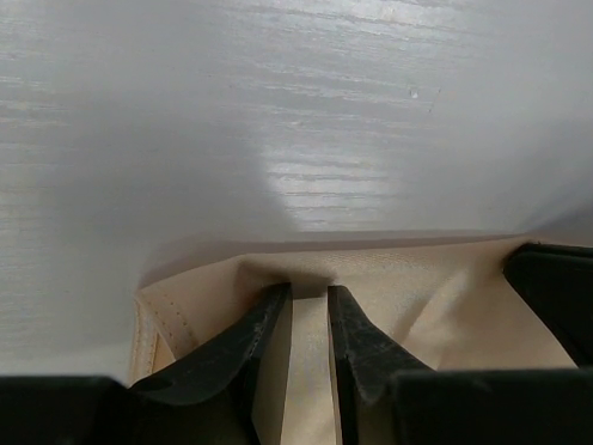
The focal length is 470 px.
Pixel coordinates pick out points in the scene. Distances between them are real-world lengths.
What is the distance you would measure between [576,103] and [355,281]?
3.81 inches

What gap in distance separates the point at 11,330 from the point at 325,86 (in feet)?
0.35

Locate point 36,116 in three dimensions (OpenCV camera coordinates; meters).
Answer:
(-0.057, -0.023, 0.107)

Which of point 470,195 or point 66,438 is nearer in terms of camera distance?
point 66,438

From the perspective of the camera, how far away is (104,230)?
0.405 feet

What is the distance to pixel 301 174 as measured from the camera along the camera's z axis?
0.13m

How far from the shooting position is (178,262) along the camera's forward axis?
134 millimetres

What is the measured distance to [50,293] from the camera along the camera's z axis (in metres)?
0.13

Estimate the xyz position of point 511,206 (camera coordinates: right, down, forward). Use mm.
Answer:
(78, -6, 165)

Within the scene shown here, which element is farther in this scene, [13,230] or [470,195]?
[470,195]

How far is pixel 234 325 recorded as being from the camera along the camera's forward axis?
0.11 m

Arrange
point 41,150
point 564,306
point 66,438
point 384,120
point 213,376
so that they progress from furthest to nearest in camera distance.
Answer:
point 564,306
point 384,120
point 41,150
point 213,376
point 66,438

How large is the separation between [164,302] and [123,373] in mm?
29

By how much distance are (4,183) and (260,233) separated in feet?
0.21

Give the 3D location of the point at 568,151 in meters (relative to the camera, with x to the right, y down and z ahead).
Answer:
(0.098, -0.026, 0.162)

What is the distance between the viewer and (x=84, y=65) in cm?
10.6

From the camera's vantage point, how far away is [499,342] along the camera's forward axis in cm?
19.7

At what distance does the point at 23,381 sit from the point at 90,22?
0.293ft

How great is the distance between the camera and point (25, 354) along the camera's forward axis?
13.2 centimetres

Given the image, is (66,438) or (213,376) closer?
(66,438)

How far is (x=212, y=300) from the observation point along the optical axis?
0.14 m

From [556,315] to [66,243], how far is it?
15.8 cm

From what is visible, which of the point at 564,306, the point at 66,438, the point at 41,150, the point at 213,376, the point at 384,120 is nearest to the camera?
the point at 66,438
